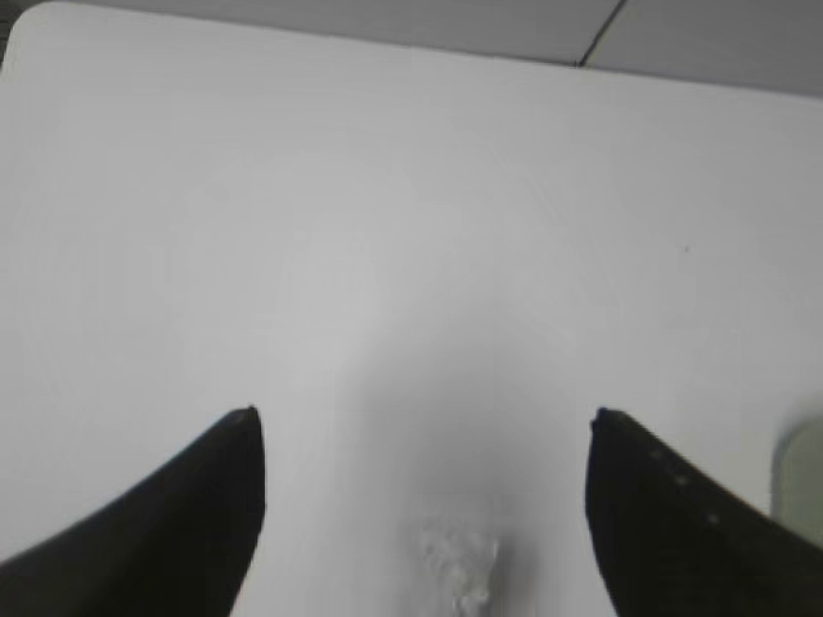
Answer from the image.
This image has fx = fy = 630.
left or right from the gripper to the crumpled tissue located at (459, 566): right
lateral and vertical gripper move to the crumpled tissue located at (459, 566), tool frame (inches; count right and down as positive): (0.8, 7.7)
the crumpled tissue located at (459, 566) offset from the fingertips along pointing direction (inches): 7.0
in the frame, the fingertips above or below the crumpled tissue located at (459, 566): above
